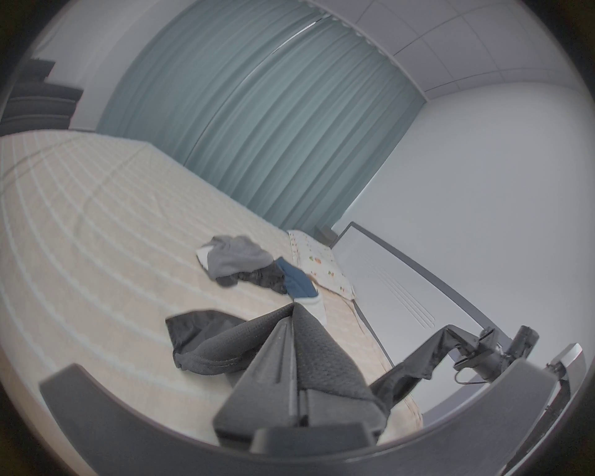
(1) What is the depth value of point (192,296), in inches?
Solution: I'd say 13.1 in.
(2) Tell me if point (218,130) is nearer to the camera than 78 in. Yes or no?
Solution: Yes
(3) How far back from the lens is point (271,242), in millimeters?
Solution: Depth: 984 mm.
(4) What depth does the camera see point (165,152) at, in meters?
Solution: It's about 1.246 m away.
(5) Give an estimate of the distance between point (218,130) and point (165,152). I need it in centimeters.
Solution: The distance is about 63.1 cm.
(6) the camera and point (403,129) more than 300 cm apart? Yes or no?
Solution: No
